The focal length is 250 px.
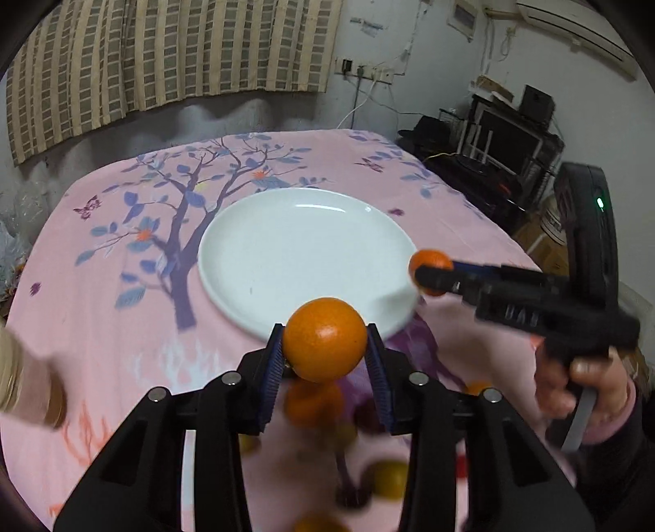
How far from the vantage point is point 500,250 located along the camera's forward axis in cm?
38.0

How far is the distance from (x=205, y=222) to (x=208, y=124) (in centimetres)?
79.1

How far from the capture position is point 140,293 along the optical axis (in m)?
0.23

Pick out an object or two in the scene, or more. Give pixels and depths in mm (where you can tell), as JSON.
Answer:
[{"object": "pink tree-print cloth", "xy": [102, 311]}, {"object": "smooth mandarin", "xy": [324, 339], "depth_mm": 106}, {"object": "empty white plate", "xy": [303, 254], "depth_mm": 308}]

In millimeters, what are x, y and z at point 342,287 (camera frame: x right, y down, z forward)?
(21, 20, 281)

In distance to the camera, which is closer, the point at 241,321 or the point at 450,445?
the point at 450,445

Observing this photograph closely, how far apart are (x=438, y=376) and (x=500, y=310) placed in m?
0.14

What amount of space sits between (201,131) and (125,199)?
2.255 ft

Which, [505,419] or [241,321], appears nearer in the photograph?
[505,419]

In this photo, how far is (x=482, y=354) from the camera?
240 millimetres

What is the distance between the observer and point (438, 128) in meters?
1.04

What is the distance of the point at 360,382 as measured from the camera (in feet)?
0.69

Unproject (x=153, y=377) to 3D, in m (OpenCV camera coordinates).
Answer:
(-0.156, 0.099, 0.177)

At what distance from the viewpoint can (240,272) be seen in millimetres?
271

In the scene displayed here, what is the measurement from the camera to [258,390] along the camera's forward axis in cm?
7.3

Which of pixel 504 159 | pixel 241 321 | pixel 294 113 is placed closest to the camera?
pixel 241 321

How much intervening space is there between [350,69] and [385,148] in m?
0.65

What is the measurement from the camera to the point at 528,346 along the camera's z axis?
9.67 inches
